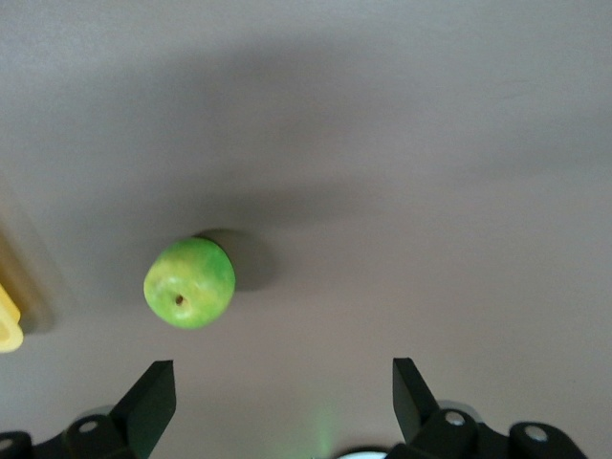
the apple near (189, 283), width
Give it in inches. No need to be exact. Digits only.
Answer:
3
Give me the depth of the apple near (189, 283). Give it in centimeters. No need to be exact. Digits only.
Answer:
33
